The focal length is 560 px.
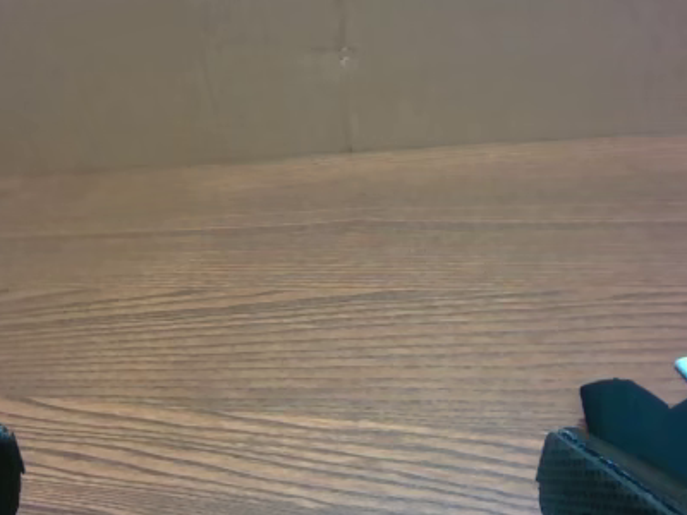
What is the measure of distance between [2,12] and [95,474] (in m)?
0.536

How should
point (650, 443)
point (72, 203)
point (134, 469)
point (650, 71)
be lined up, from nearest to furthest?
point (650, 443)
point (134, 469)
point (650, 71)
point (72, 203)

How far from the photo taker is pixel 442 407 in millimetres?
318

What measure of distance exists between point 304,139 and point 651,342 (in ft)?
1.323

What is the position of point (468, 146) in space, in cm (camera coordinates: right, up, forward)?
(12.9, 11.7, 60.4)

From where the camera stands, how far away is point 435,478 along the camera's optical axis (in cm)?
28.1

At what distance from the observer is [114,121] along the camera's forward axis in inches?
25.07

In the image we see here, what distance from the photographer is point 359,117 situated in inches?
23.84

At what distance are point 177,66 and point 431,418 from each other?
467 millimetres

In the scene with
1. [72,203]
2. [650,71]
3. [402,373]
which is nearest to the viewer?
[402,373]

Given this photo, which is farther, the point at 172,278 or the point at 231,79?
the point at 231,79

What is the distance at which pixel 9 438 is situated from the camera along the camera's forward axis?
8.6cm

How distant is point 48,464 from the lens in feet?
1.000

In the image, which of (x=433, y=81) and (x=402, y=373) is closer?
(x=402, y=373)

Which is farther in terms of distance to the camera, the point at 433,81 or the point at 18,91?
the point at 18,91

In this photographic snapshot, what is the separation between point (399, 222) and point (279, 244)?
0.106 m

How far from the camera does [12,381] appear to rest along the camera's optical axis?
1.201 ft

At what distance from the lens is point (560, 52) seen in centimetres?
54.7

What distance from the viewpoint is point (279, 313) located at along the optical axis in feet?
1.322

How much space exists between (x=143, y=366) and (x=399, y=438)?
0.179 meters

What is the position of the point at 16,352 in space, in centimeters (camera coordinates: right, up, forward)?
(-24.5, -7.2, 39.1)

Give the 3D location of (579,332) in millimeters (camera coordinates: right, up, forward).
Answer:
(143, -46, 358)

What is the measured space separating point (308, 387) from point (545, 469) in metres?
0.251
